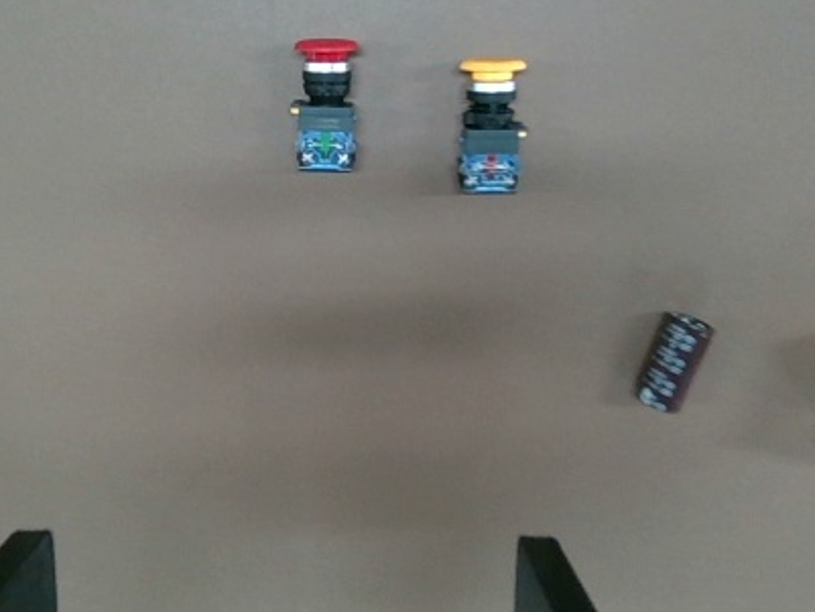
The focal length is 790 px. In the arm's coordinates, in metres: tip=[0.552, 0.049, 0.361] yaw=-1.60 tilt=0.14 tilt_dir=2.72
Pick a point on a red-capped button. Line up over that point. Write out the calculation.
Red-capped button: at (320, 51)
Where the gripper would land: (350, 226)
Error right in the picture: about -0.015 m
Error up in the picture: about 0.110 m
Picture right, in the arm's axes = (cos(yaw), sin(yaw)) = (cos(-1.60), sin(-1.60)) = (-0.029, -1.000)
Picture up, in the arm's axes = (-sin(yaw), cos(yaw)) = (1.000, -0.029)
Move = error right * picture right + error up * picture up = -0.015 * (-0.029, -1.000) + 0.110 * (1.000, -0.029) = (0.110, 0.012) m
Target = tip + move = (0.552, 0.049) + (0.110, 0.012) = (0.662, 0.061) m
Distance to move = sqrt(0.110^2 + 0.012^2) = 0.111 m
Lined up before moving (within 0.02 m)? 0.111 >= 0.02, so no
